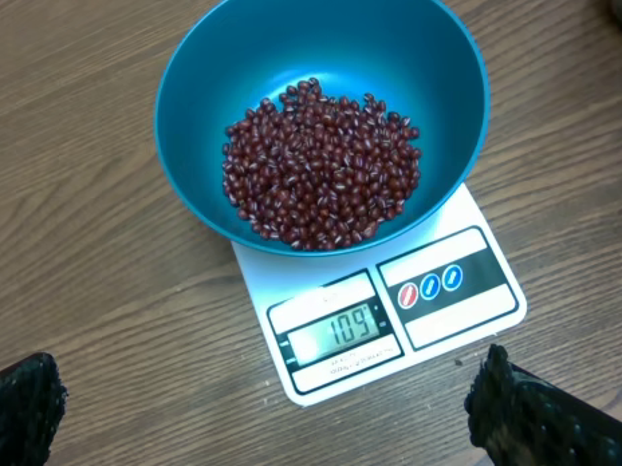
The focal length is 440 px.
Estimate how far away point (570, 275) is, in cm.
27.0
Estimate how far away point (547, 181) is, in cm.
29.1
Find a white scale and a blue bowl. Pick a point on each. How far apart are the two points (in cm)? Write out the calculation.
White scale: pixel (367, 311), depth ≈ 26.4 cm
Blue bowl: pixel (373, 38), depth ≈ 26.8 cm
Gap across the image ≈ 16.8 cm
Depth gap = 26.8 − 26.4 = 0.4 cm
Distance = √(gap across the image² + depth gap²) = √(16.8² + 0.4²) = 16.8 cm
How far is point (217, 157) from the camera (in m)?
0.28
